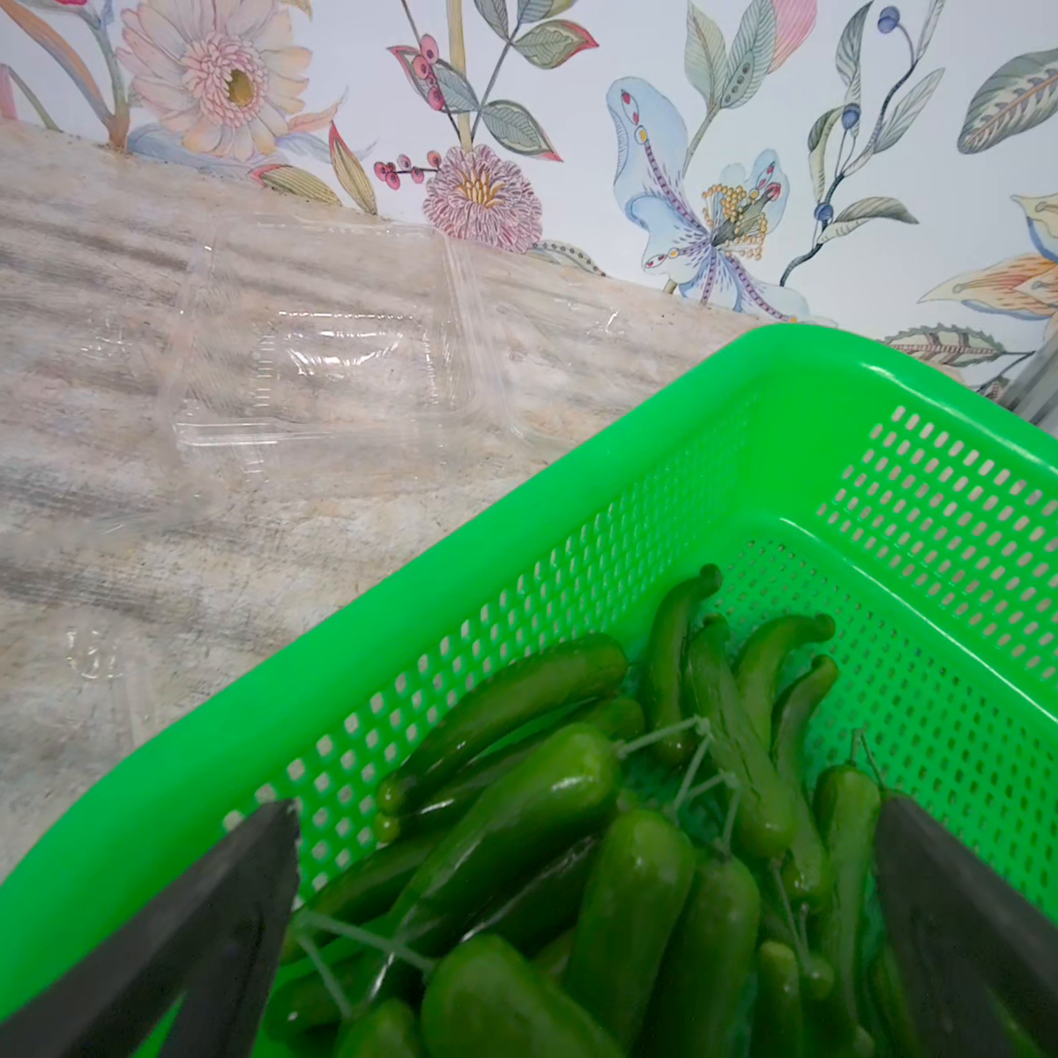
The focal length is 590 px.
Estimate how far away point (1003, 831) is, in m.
0.246
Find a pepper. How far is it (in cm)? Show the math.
Location: (643, 872)
Edge pixels: (581, 908), (668, 939)
Size in the image = √((668 − 581)² + (939 − 908)²) = 92 px
Actual size ≈ 2.0 cm
Depth = focal length × actual size / size in the image = 590 × 2.0 / 92 = 12.8 cm
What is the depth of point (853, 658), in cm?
28.7
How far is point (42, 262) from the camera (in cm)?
36.6
